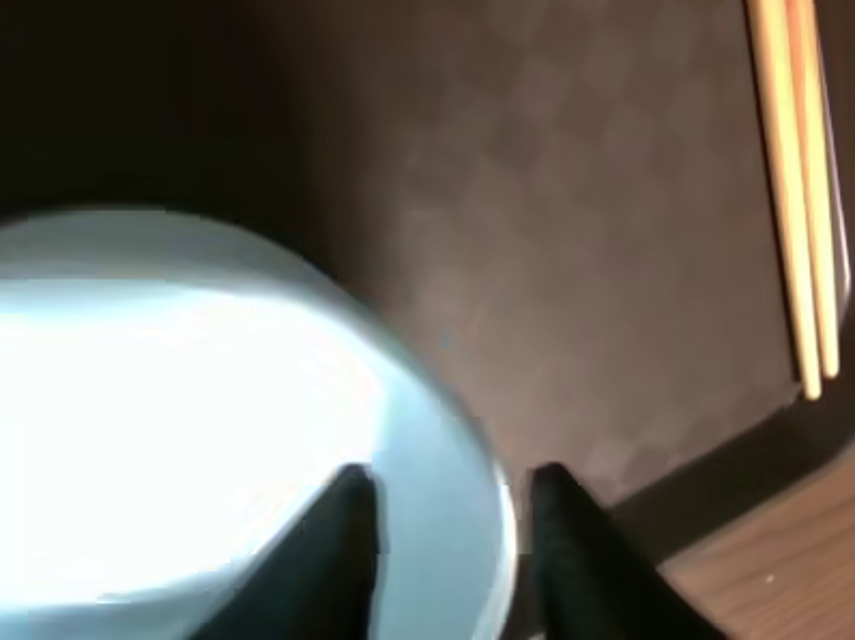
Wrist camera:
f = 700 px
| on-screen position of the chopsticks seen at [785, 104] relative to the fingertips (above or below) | above |
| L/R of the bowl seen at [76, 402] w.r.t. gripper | left |
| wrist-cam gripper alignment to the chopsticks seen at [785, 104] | 8.3 centimetres to the right, 3.1 centimetres up |
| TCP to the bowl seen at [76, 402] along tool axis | 2.9 centimetres |
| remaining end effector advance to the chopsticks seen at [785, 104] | 9.8 centimetres |
